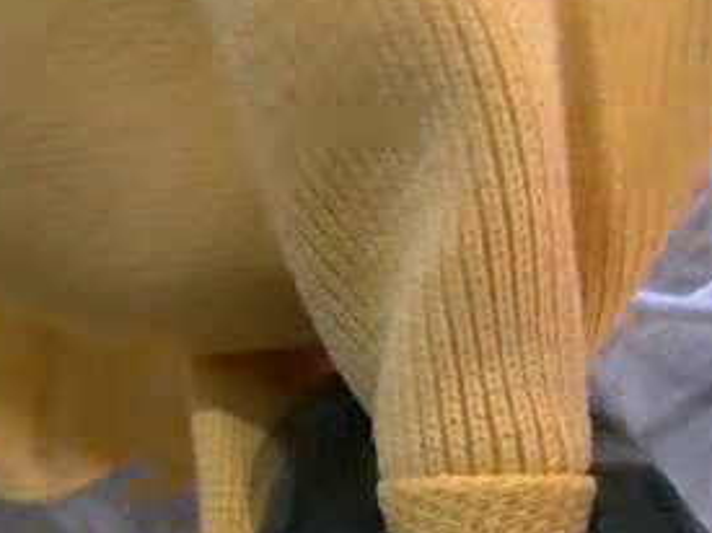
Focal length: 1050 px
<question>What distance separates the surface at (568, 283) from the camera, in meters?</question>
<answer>0.067 m.</answer>
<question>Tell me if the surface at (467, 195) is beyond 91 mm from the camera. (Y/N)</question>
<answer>N.</answer>
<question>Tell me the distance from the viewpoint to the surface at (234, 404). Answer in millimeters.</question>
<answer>98 mm.</answer>
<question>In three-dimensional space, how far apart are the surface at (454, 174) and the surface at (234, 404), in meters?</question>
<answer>0.041 m.</answer>
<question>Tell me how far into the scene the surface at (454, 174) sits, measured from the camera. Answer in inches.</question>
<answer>2.6 in.</answer>
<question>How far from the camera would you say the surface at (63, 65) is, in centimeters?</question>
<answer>8.9 cm.</answer>
